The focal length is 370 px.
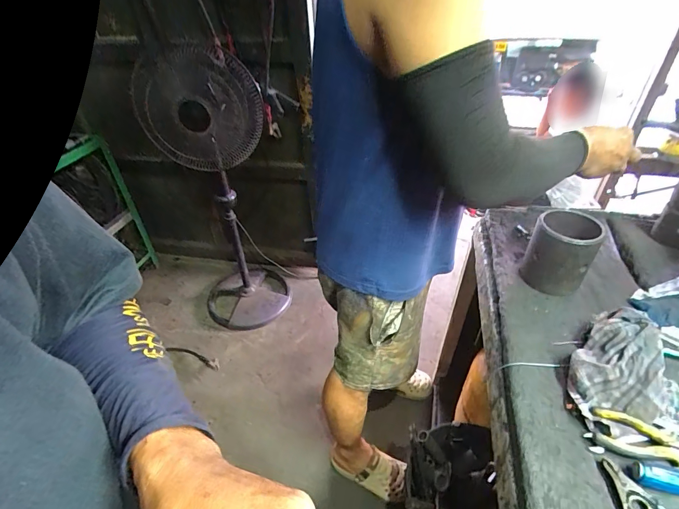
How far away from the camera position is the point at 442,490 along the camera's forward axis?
0.850m

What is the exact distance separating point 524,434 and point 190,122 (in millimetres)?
1297

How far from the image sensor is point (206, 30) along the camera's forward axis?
4.346 feet

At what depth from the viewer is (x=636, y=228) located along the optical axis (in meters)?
0.853

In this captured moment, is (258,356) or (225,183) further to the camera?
(258,356)

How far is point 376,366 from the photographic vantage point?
87.8cm

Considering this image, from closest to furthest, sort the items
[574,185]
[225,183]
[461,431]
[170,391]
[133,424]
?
[133,424] < [170,391] < [461,431] < [225,183] < [574,185]

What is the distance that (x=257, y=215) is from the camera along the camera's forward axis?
6.351ft

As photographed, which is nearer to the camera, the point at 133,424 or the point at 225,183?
the point at 133,424

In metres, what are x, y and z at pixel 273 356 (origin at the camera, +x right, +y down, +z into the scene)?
(-0.302, 0.466, 1.694)

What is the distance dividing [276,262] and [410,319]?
1.349 metres

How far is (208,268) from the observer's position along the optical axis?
2116mm

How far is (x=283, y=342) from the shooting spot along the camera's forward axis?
171.4 cm

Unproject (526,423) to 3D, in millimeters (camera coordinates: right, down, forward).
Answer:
(263, 238, 520)

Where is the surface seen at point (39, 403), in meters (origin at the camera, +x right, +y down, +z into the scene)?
(-0.169, 0.084, 0.208)

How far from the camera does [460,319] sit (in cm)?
116.7

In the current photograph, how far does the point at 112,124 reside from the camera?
165.9 cm

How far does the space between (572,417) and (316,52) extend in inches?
27.74

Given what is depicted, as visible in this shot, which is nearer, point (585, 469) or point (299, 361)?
point (585, 469)

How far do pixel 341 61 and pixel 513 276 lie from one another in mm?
534

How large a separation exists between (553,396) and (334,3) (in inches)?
25.27

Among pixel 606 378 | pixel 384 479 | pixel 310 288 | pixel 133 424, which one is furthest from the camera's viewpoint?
pixel 310 288

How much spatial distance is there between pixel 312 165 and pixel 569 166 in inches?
47.16
